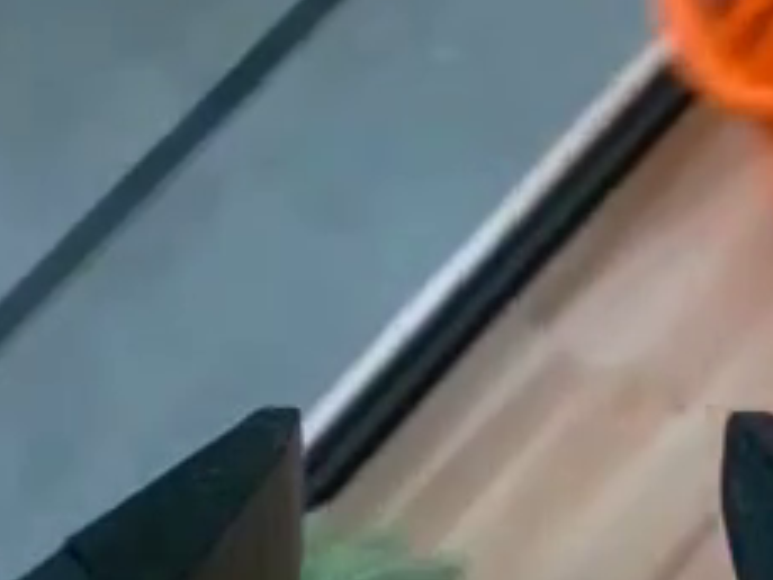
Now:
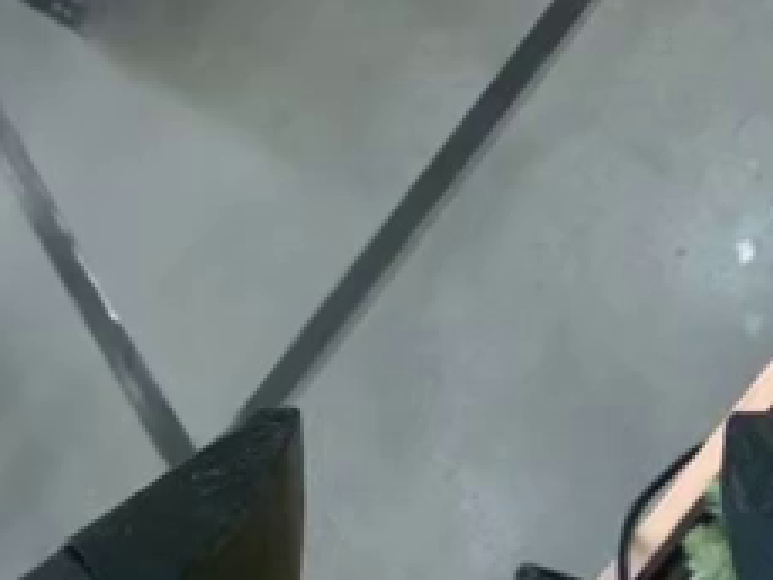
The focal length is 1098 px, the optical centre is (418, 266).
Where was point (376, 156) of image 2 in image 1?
[56, 177]
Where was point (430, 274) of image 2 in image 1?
[94, 306]
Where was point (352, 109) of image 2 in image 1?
[38, 125]
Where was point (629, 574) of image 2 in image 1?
out of view
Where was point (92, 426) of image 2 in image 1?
out of view
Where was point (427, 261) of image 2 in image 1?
[93, 292]
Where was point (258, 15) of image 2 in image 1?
out of view
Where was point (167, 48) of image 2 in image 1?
out of view
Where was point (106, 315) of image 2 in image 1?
out of view
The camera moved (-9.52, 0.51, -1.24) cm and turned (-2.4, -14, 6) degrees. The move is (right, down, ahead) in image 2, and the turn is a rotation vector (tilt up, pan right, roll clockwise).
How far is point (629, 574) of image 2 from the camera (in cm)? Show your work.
In image 1: out of view, so can't triangulate
Depth ≈ 54.2 cm
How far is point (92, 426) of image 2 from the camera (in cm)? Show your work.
In image 1: out of view, so can't triangulate
Depth ≈ 226.3 cm
